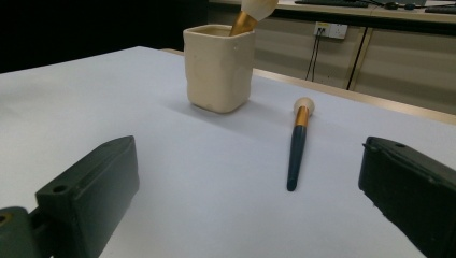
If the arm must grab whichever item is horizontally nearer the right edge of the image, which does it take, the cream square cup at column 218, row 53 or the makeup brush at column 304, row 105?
the makeup brush
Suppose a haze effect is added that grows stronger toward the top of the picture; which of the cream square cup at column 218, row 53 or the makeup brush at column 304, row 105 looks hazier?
the cream square cup
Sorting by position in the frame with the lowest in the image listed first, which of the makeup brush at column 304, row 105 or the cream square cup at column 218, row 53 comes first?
the makeup brush
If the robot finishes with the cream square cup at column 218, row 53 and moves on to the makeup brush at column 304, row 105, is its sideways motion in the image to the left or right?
right
